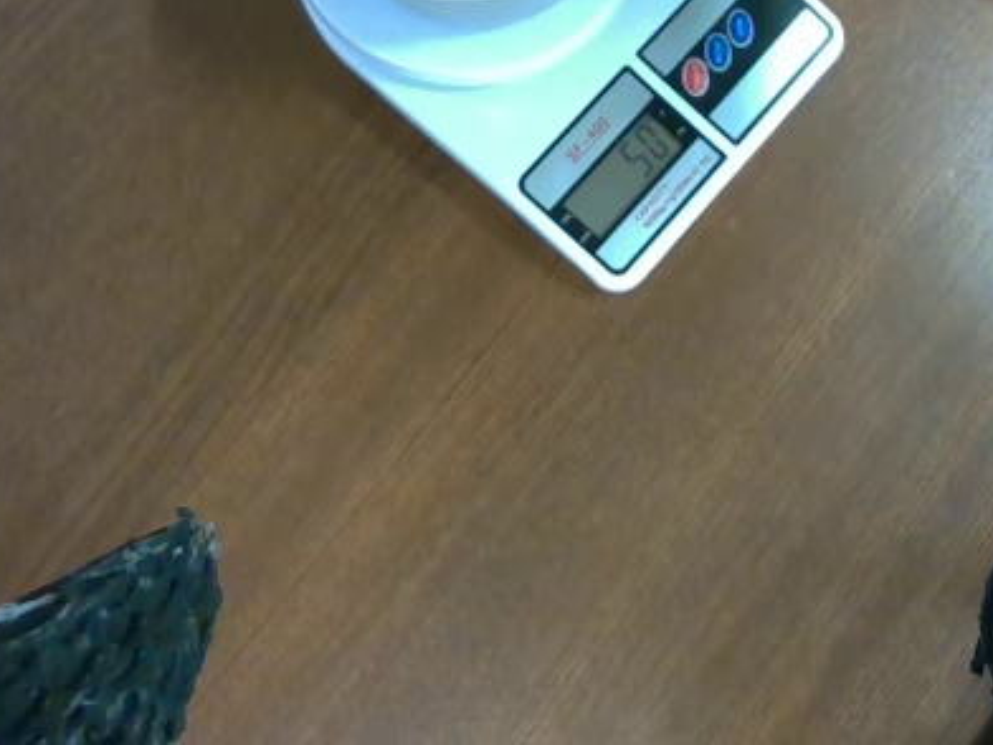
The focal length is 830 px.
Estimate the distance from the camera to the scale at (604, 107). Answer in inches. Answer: Approximately 13.1 in
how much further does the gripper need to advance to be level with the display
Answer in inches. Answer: Approximately 10.0 in
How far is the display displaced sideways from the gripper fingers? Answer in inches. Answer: Right by 0.5 in
